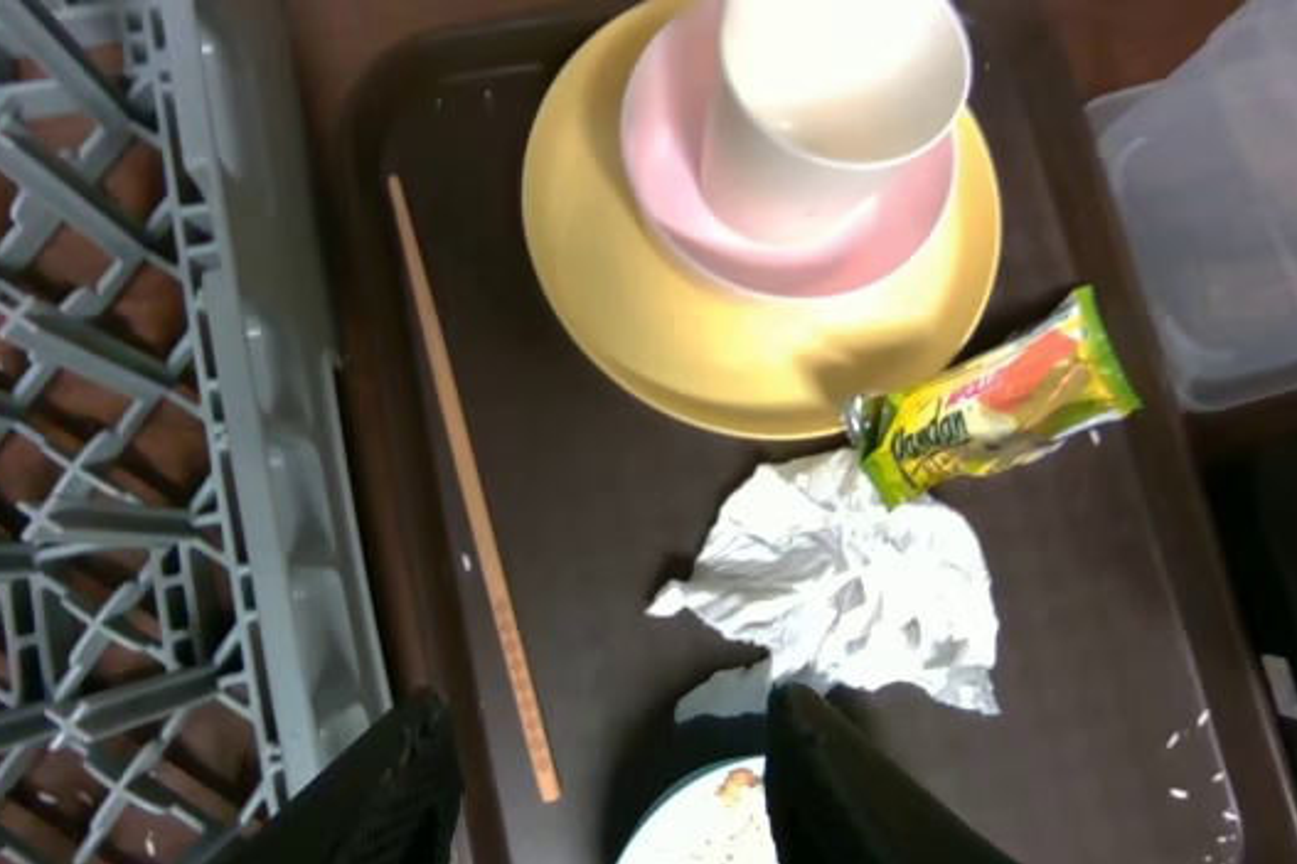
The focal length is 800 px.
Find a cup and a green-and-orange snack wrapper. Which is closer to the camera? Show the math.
Cup: at (838, 99), depth ≈ 23.6 cm
Green-and-orange snack wrapper: at (993, 417), depth ≈ 30.6 cm
Comparison: 23.6 < 30.6
Answer: cup
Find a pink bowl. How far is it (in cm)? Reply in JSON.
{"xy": [850, 259], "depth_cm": 28.3}
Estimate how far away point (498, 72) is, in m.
0.323
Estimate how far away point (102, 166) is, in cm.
29.9
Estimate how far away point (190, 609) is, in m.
0.270
